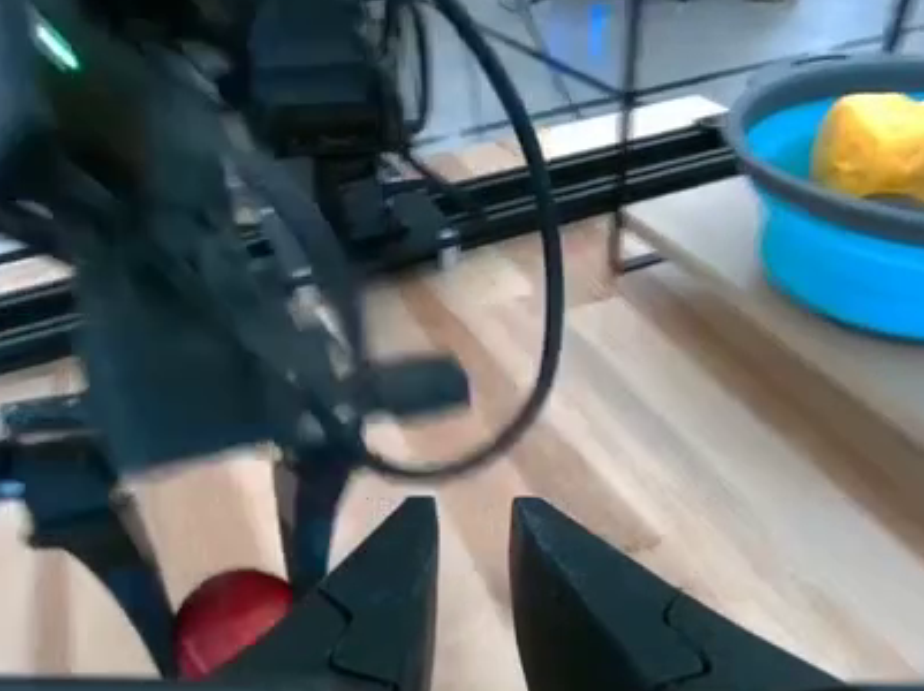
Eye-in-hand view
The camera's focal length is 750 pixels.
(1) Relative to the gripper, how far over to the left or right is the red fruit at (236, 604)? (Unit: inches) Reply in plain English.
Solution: Measured left/right from the fingertips, the red fruit at (236, 604) sits 2.6in to the left.
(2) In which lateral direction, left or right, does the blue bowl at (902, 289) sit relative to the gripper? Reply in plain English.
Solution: To center on the blue bowl at (902, 289), the arm must translate right.
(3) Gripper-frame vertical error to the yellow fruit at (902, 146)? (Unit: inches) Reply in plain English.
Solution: The up/down offset of the yellow fruit at (902, 146) from the tool axis, in the gripper's frame, is 1.7in up.
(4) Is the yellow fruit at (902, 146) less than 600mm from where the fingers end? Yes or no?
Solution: Yes
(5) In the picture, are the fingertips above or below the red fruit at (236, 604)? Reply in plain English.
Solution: The fingertips appear above the red fruit at (236, 604) in the picture.
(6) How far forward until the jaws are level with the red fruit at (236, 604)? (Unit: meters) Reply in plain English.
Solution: Ignoring sideways offset, the red fruit at (236, 604) is ahead of the fingertips along the gripper's axis by 0.111m.
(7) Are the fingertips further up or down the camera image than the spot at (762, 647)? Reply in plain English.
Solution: The fingertips are further up in the camera image.
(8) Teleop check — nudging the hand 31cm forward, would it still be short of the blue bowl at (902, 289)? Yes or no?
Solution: No
